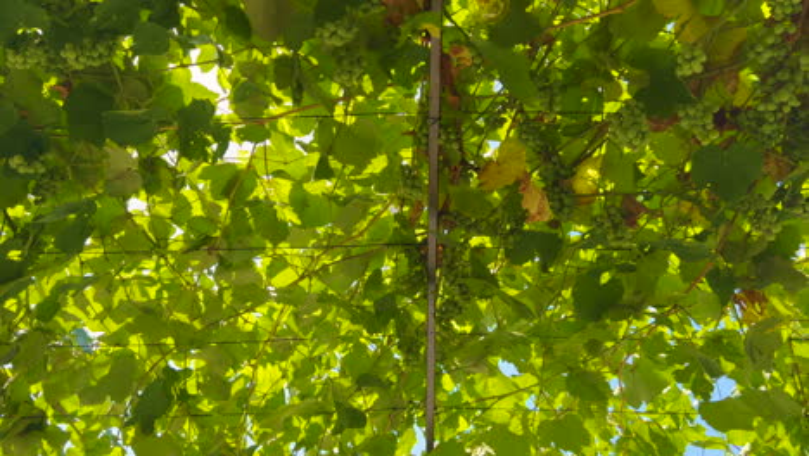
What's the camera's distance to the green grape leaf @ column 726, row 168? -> 1.88 m
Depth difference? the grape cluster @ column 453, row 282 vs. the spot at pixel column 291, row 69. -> 0.36 m
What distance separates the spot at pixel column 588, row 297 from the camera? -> 2.21 m
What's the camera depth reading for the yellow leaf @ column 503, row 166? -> 2.17 m
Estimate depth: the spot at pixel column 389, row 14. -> 1.97 m
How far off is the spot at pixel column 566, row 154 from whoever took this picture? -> 2.23 m
